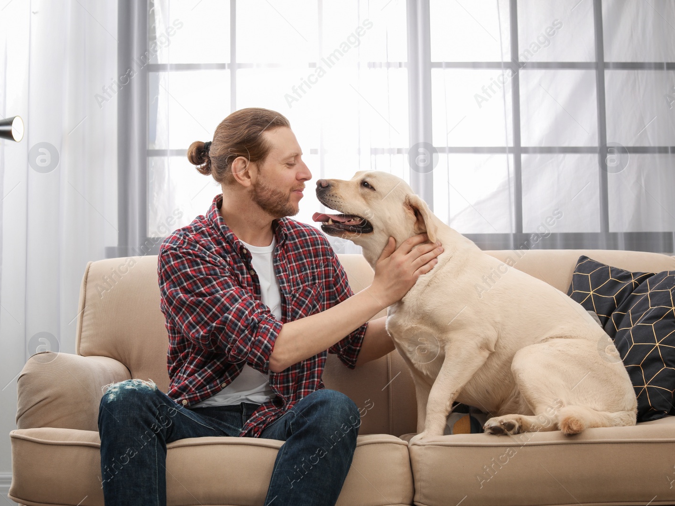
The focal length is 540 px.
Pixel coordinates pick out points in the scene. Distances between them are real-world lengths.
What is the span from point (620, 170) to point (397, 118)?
124 centimetres

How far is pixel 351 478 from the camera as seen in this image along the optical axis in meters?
1.33

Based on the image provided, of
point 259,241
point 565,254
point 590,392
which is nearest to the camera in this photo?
point 590,392

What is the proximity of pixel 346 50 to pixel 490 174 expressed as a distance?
1000 millimetres

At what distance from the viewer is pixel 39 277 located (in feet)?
8.81

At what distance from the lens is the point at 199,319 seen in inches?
56.4

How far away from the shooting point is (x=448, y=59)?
2893 mm

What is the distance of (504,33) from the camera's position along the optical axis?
2.93 meters

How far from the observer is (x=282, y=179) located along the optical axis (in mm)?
1661

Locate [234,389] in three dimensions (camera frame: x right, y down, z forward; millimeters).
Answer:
(-302, 398, 1567)

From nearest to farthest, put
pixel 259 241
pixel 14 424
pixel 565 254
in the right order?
pixel 259 241
pixel 565 254
pixel 14 424

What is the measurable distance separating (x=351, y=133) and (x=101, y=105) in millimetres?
1321

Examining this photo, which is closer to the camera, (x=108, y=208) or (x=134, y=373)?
(x=134, y=373)

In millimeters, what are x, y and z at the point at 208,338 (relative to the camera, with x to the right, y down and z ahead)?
(-342, 227, 1425)

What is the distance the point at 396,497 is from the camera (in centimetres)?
134

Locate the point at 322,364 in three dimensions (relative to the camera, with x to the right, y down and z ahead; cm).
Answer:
(-5, 34, 164)

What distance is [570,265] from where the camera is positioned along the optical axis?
2131 mm

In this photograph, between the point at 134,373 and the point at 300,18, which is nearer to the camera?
the point at 134,373

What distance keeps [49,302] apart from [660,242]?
3.18m

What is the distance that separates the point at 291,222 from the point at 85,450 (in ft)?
3.03

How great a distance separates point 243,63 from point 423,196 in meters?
1.19

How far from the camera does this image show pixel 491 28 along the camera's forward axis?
2.93 m

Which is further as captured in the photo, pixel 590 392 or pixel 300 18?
pixel 300 18
